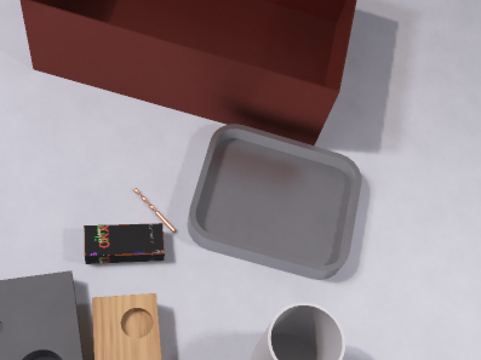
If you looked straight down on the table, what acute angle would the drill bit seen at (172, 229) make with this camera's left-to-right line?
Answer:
47 degrees
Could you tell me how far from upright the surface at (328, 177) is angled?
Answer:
90 degrees
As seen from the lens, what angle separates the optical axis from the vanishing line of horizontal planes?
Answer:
59 degrees
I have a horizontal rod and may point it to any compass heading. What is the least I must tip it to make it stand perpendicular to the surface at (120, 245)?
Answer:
90 degrees
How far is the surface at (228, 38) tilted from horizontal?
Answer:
0 degrees
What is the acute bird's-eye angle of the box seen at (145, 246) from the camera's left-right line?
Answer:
6 degrees
